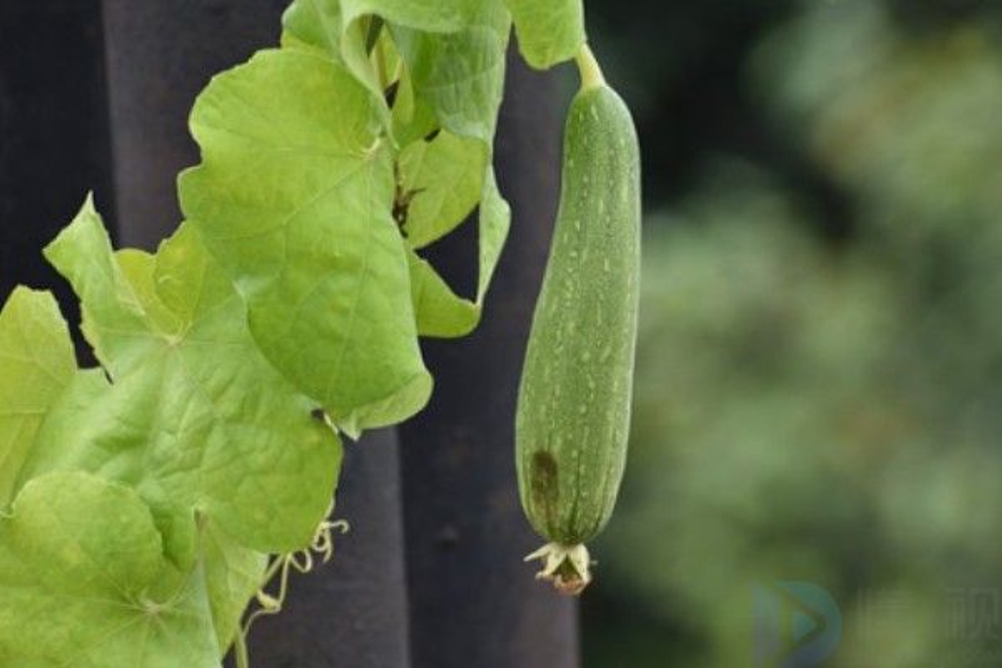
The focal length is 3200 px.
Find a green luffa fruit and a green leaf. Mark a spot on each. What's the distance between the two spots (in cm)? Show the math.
Green luffa fruit: pixel (581, 339), depth ≈ 111.7 cm
Green leaf: pixel (311, 232), depth ≈ 106.7 cm
Gap in the image plane ≈ 9.8 cm
Depth gap = 111.7 - 106.7 = 5.0 cm
Distance = sqrt(gap in the image plane^2 + depth gap^2) = sqrt(9.8^2 + 5.0^2) = 11.0 cm
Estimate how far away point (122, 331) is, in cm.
113.3
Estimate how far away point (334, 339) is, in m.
1.065
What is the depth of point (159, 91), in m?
1.348
